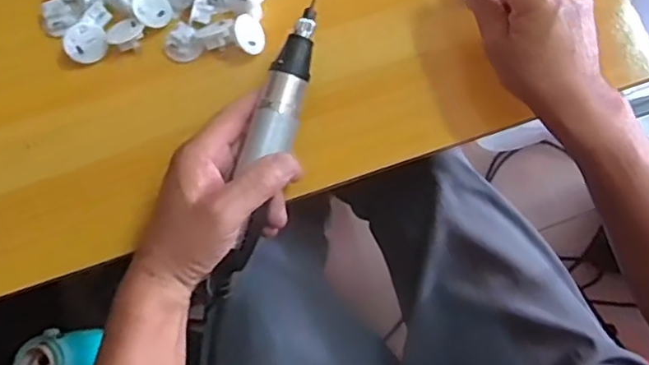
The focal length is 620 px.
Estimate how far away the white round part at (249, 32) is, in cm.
51.8
